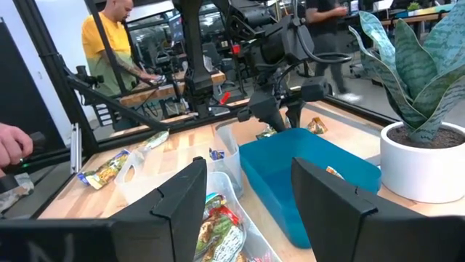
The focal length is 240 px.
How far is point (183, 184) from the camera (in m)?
0.076
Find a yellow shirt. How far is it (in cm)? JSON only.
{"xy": [92, 44], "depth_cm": 178.4}
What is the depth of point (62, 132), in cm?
331.7
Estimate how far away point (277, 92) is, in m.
0.420
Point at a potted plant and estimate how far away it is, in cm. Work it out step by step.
Location: (420, 71)
Opposite edges: (406, 24), (406, 197)
Apparent size = 197 - 24 = 173 px
True size ~ 21.0 cm
Distance = focal length * true size / apparent size = 240 * 21.0 / 173 = 29.1 cm
